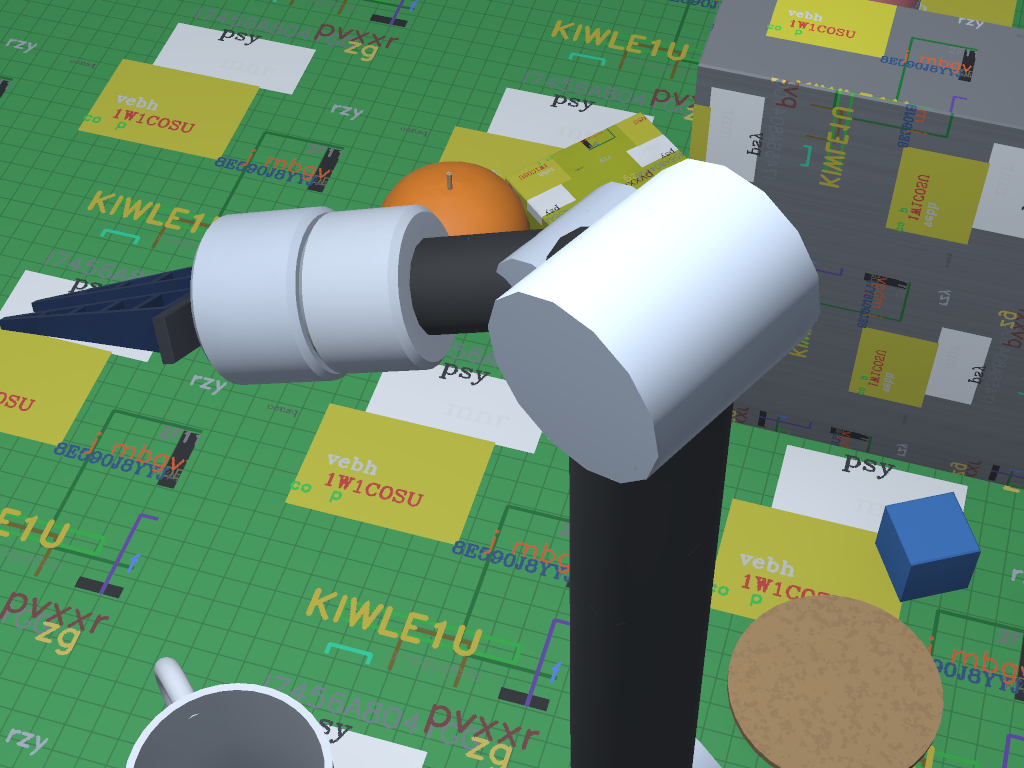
For this image, determine the depth of the mug seen at (228, 728). Use centimetres.
Around 72.0 cm.
For this image, determine the depth of the coaster seen at (834, 687). Use centimetres.
Around 77.9 cm.
Tell me the distance from the viewpoint to the block seen at (927, 546). Use centimetres.
Around 78.9 cm.
Distance between the spot at pixel (785, 204) and the mug seen at (228, 728) please
Use centimetres.
Around 31.6 cm.
Please tell me the depth of the spot at pixel (828, 238) as seen from the camera. Use centimetres.
Around 75.5 cm.
Roughly how far is the block seen at (927, 546) from the coaster seen at (834, 687) in the actual scene (centimetres)?
Around 7.5 cm.
How far from the spot at pixel (443, 311) is the spot at pixel (899, 446) (centimetres)?
Around 26.0 cm.
Does the camera see the spot at pixel (163, 359) from a shorter distance than the spot at pixel (899, 446)? Reply YES or NO.
YES.
